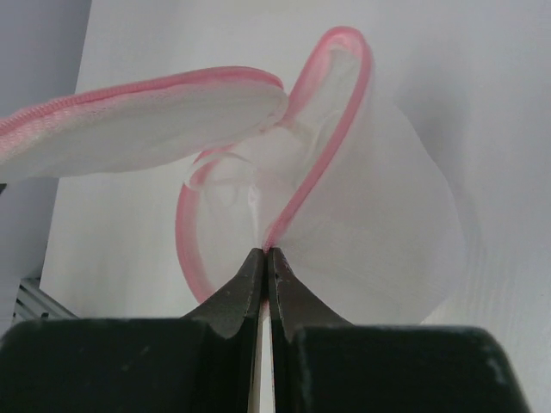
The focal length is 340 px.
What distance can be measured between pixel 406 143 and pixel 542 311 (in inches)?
6.03

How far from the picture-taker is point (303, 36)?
0.351m

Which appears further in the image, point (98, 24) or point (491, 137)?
point (98, 24)

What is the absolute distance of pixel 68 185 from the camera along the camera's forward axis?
0.606 meters

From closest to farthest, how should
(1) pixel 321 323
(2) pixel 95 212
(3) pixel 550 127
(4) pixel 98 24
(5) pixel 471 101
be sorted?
(1) pixel 321 323, (3) pixel 550 127, (5) pixel 471 101, (2) pixel 95 212, (4) pixel 98 24

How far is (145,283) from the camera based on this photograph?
46.0 cm

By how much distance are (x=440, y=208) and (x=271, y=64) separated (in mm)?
235

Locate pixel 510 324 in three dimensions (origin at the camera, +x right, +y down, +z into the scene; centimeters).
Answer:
(16.5, 8.1, 23.3)

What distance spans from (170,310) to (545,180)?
0.404 metres

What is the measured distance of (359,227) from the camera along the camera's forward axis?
0.919 ft

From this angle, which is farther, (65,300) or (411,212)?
(65,300)

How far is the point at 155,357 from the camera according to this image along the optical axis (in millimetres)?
32

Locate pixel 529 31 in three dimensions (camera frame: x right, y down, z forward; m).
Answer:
(0.184, -0.129, 0.242)

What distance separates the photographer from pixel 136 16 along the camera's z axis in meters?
0.531

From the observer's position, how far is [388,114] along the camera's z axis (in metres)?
0.289

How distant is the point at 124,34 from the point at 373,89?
1.484 ft

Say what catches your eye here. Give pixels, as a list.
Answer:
- lid [146,120]

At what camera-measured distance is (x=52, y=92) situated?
0.658 meters
